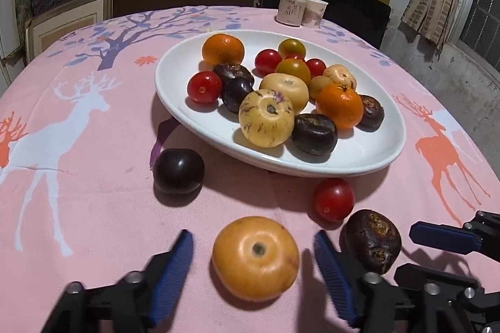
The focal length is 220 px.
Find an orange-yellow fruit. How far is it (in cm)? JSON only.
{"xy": [255, 268], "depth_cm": 9.1}
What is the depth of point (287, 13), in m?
0.435
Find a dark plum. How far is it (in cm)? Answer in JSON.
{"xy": [178, 172], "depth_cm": 12.3}
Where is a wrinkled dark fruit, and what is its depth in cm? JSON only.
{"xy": [373, 241], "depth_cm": 11.6}
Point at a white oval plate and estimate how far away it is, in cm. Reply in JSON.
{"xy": [375, 161], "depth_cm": 14.3}
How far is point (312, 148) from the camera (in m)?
0.157
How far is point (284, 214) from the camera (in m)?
0.144
